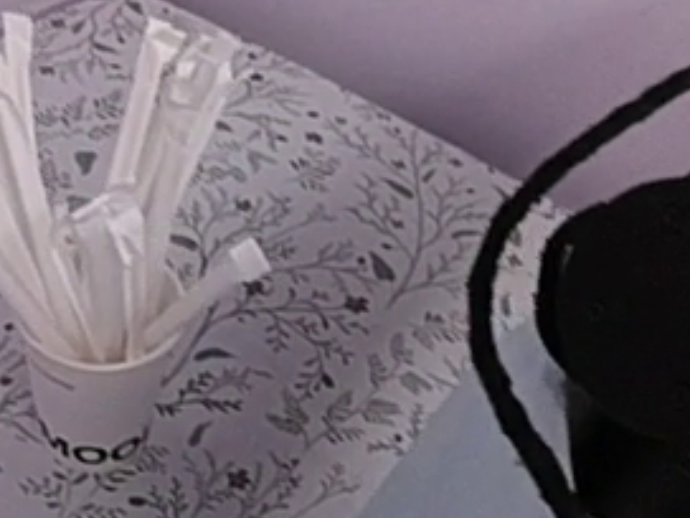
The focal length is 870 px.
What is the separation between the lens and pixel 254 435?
1.701ft

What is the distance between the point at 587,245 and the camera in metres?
0.187

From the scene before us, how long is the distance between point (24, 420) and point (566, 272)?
391 mm

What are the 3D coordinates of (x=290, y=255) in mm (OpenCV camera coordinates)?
(-41, -3, 651)

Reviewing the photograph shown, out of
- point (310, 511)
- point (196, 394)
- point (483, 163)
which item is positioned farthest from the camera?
point (483, 163)

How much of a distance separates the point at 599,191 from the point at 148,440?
537mm

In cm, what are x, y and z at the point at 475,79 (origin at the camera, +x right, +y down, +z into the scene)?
(12.8, -18.0, 85.0)

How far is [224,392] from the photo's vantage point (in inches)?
21.18

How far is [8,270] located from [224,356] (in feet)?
0.720

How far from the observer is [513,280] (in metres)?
0.699

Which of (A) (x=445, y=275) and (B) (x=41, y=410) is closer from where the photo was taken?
(B) (x=41, y=410)

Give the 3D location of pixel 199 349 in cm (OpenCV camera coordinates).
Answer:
(-9.6, 5.8, 55.9)

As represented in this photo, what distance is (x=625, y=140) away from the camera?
802mm

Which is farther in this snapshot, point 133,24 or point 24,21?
point 133,24

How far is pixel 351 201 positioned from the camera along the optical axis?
0.721 m

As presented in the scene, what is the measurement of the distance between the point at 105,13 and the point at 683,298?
31.51 inches

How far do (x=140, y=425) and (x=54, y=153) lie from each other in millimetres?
306

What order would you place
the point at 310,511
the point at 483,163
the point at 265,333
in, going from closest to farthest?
1. the point at 310,511
2. the point at 265,333
3. the point at 483,163

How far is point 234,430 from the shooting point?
0.518 metres

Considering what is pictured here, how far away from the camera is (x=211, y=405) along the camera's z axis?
1.735ft

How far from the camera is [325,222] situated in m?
0.691

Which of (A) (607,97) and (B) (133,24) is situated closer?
(A) (607,97)

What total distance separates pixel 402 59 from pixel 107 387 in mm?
569
